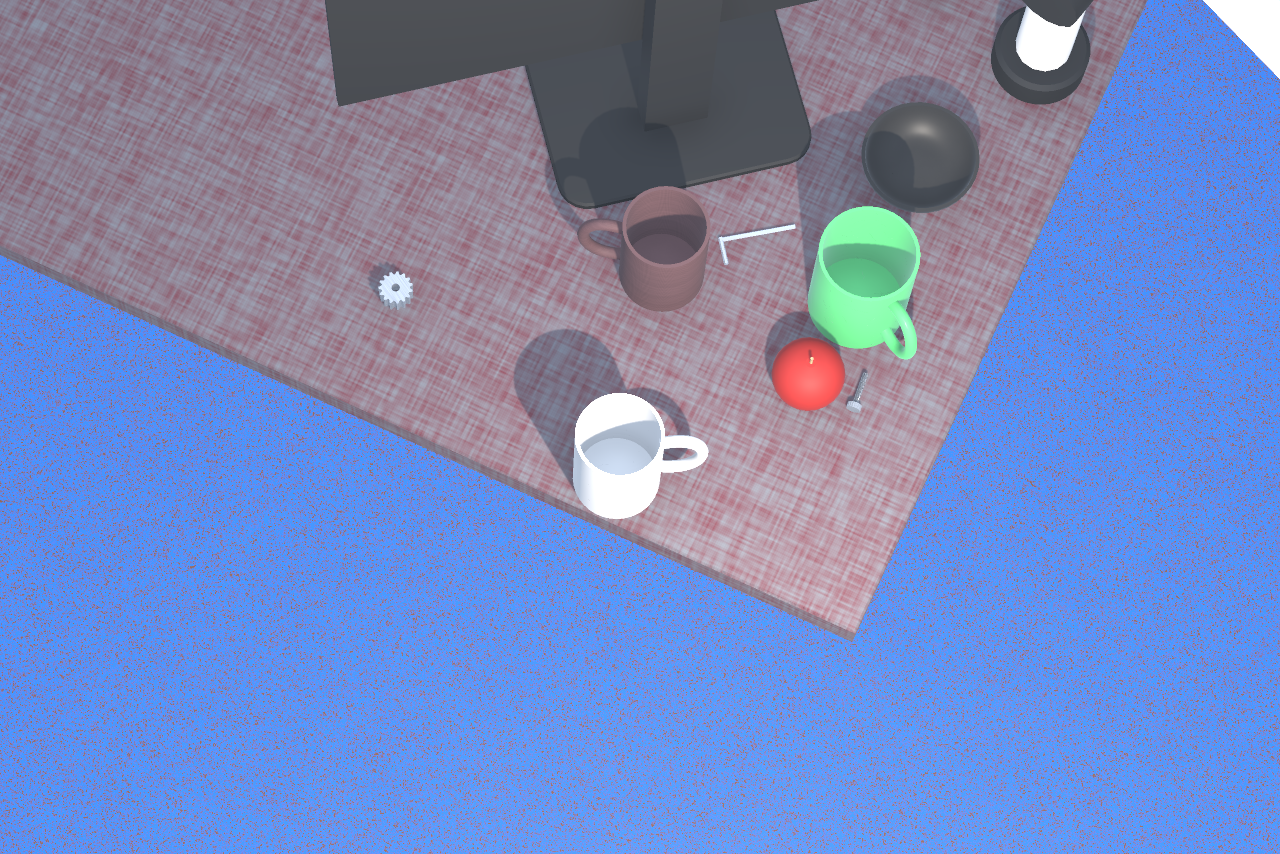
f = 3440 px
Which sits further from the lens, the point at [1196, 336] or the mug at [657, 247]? point at [1196, 336]
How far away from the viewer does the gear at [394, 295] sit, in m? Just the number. 2.84
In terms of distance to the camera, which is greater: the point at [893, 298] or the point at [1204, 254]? point at [1204, 254]
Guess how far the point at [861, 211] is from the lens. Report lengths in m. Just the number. 2.77
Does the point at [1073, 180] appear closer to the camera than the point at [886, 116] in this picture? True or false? False.
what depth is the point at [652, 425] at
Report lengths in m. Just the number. 2.74
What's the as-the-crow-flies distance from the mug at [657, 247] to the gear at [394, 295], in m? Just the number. 0.22
